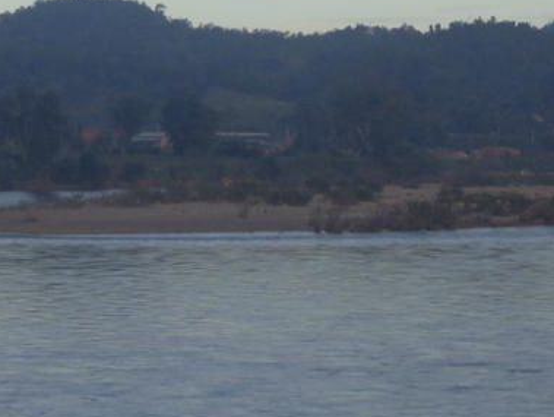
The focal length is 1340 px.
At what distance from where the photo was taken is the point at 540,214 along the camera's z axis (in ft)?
235

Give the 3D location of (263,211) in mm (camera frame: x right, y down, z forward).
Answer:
(-775, 157, 77325)

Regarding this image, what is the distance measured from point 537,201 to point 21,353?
52572mm

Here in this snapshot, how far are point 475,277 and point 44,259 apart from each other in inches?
710

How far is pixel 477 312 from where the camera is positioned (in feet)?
118

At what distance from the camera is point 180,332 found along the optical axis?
32829 mm

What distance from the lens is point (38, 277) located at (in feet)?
152

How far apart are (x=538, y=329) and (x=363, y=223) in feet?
111

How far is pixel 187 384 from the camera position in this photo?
85.9 feet

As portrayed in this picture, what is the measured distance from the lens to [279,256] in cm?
5421

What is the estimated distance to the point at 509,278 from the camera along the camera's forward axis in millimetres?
44305

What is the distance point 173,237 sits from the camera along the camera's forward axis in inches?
2552

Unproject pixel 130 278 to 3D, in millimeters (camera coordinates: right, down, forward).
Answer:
(-4991, 2391, 45673)

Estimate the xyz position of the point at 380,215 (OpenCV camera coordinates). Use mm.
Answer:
(5297, 348, 69329)

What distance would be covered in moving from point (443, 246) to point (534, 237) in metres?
6.43

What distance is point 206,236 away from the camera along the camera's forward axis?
6536cm

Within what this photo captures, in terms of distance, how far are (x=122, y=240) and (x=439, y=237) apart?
14927mm

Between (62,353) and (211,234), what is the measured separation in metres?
36.3
